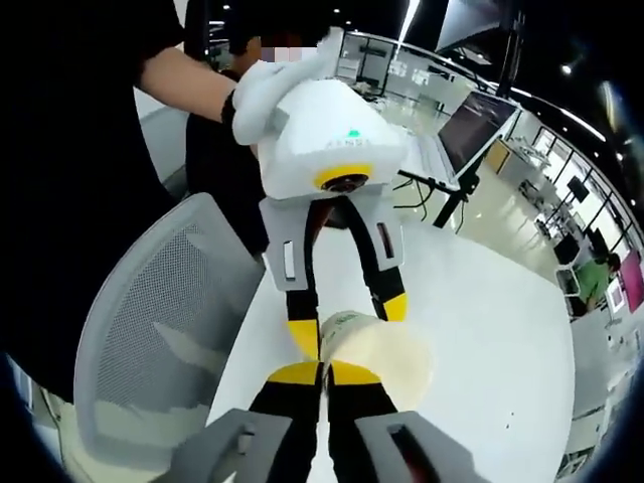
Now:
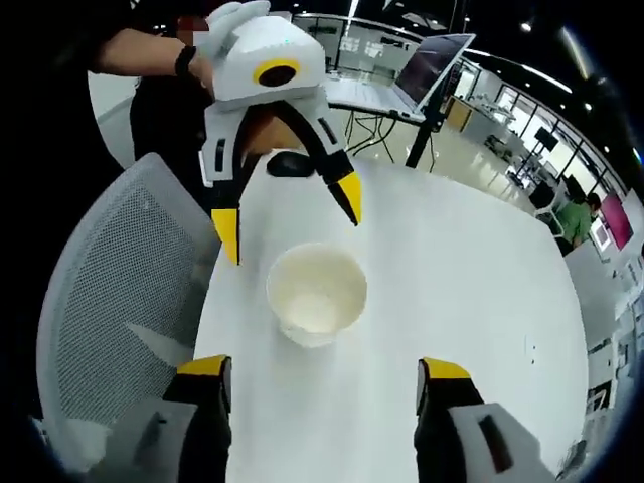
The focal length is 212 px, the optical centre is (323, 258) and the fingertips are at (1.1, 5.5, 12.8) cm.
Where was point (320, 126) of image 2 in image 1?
[378, 232]
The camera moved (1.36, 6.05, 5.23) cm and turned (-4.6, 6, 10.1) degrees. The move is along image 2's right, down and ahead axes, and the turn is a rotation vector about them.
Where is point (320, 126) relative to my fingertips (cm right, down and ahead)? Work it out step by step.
Match in image 1: (378, 232)
Lens distortion: too large to triangulate
Depth by eye ≈ 15.2 cm
Right of the camera ≈ -0.2 cm
Down from the camera ≈ -11.1 cm
Offset = (right, down, depth) - fingertips = (-0.2, -11.1, 15.2) - (1.1, 5.5, 12.8) = (-1.3, -16.6, 2.4) cm
Between the fingers? no
